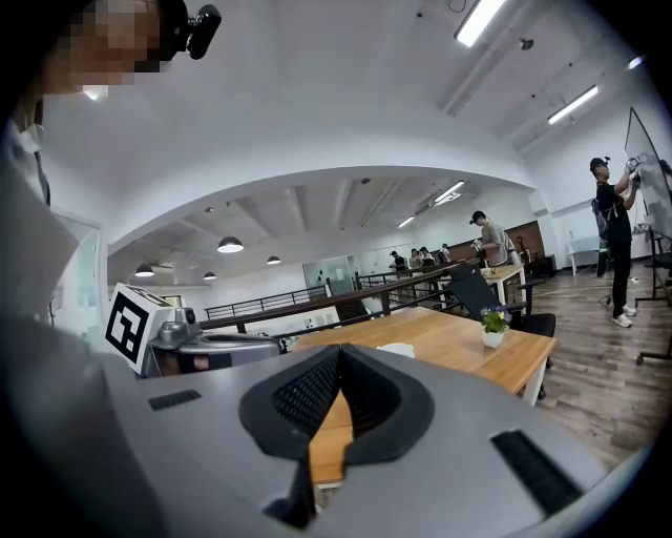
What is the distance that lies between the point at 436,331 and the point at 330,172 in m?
1.543

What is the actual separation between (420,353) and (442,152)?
2308 mm

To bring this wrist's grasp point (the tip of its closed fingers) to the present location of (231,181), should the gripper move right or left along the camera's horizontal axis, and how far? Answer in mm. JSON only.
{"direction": "left", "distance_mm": 996}

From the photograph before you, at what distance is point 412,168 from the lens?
149.5 centimetres

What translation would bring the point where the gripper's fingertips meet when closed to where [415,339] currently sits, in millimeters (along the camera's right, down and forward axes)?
(367, 292, 573)

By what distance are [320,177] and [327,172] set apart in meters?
0.082

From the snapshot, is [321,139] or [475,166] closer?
[321,139]

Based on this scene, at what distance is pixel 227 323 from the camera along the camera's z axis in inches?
42.83

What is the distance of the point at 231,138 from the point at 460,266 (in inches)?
104.04

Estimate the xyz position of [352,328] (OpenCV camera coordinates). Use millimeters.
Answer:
(84, 409, 1031)

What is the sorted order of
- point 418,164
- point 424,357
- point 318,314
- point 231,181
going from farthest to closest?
point 318,314, point 418,164, point 231,181, point 424,357

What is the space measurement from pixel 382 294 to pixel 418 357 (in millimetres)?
779

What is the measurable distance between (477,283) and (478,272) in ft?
0.471

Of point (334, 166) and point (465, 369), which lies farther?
point (334, 166)

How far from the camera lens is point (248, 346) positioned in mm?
133

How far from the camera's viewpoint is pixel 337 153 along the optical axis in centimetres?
134.7

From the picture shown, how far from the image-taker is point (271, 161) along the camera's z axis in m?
1.255

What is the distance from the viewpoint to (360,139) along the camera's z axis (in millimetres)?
1400

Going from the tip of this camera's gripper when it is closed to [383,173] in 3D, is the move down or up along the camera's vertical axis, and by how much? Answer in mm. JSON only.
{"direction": "up", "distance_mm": 1082}

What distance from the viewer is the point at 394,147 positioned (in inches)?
57.13

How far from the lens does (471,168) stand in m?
1.623

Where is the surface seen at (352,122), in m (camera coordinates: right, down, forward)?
(0.139, -1.624, 1.406)

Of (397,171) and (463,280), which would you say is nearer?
(463,280)

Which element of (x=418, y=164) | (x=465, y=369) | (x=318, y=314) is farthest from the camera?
(x=318, y=314)

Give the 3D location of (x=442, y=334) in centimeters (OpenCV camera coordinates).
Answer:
(49.2, 32.1, 65.1)

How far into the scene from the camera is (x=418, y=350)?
585 mm

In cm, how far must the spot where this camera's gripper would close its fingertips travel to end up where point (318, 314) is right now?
489.7
